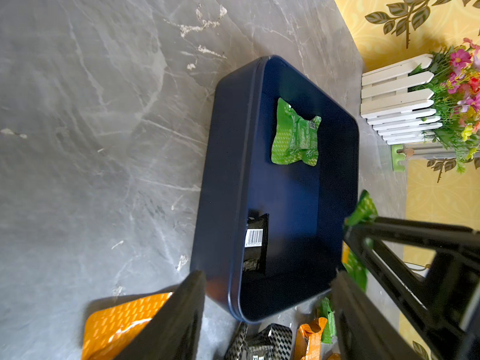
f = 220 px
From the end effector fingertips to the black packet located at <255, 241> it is 11.0 cm.
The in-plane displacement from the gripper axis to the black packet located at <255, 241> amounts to 0.9 cm left and 6.7 cm down.
